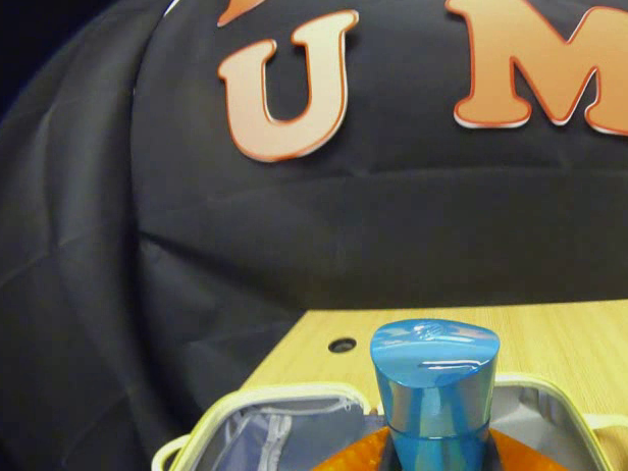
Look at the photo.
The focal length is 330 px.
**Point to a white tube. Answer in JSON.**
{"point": null}

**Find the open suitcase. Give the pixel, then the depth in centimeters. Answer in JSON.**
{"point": [270, 447], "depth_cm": 31.0}

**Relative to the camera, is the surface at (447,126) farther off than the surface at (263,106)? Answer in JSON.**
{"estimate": false}

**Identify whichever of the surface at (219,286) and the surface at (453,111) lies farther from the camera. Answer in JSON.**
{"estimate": "surface at (219,286)"}

